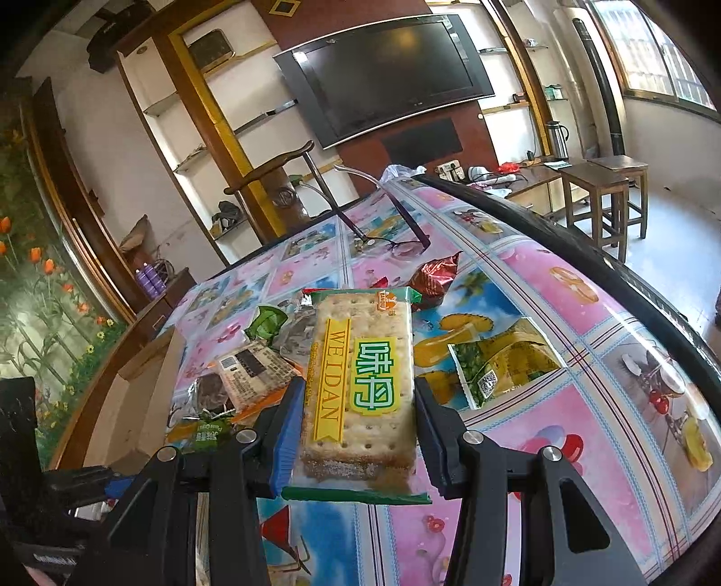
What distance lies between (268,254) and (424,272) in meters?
0.525

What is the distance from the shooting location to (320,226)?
64.6 cm

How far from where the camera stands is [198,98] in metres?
1.046

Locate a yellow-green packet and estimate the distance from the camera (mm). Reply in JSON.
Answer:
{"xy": [505, 365], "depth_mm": 144}

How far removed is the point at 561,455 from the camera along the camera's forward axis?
2.31 inches

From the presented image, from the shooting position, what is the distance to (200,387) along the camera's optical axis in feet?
0.854

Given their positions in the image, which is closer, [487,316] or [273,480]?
[273,480]

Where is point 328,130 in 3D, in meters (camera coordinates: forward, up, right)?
(1.290, 1.003, -0.150)

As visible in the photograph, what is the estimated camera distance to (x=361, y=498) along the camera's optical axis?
8.7 centimetres

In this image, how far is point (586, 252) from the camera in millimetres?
187

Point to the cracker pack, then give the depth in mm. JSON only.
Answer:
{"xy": [361, 383], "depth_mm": 109}

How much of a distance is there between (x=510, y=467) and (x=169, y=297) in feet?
5.849

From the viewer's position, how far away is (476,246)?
26.5 centimetres

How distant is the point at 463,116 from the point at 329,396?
6.588 ft

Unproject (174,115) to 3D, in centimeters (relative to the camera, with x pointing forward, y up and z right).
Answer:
(109.9, 120.4, -111.4)

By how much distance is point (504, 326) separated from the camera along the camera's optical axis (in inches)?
7.20

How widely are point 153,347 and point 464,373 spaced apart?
54.8 cm

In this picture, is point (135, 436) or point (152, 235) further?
point (152, 235)

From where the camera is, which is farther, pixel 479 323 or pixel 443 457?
pixel 479 323
